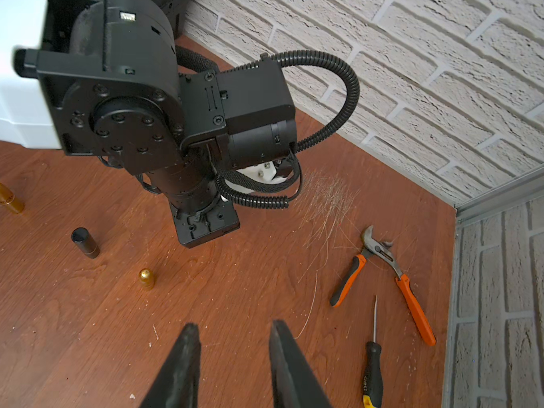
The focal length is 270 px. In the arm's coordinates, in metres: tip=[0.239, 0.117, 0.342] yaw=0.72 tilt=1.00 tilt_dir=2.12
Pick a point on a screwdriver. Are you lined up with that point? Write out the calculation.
Screwdriver: at (372, 377)
Spot straight below the gripper: (181, 346)
Offset right in the picture ≈ 0.285 m
Offset up in the picture ≈ -0.036 m
Picture right, in the arm's axes = (cos(yaw), sin(yaw)) = (cos(0.72), sin(0.72)) = (0.752, 0.659)
Picture up, in the arm's axes = (-sin(yaw), cos(yaw)) = (-0.659, 0.752)
Move = offset right × picture right + offset up × picture up = 0.285 × (0.752, 0.659) + (-0.036) × (-0.659, 0.752) = (0.238, 0.161) m
Target = tip + move = (0.239, 0.117) + (0.238, 0.161) = (0.477, 0.278) m
Distance to move = √(0.238² + 0.161²) = 0.287 m
Lined up (within 0.02 m)? 0.287 ≥ 0.02, so no
